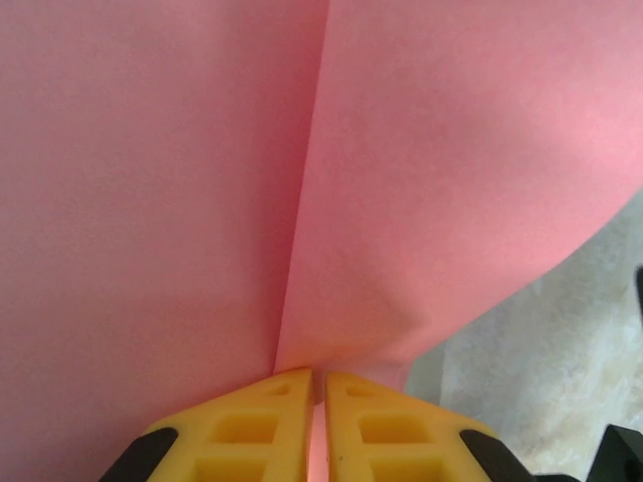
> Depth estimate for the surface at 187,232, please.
7.9cm
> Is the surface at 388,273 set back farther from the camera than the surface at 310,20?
yep
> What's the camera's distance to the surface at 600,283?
17.7cm
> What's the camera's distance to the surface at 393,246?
9.7cm
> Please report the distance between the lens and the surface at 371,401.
7.4cm
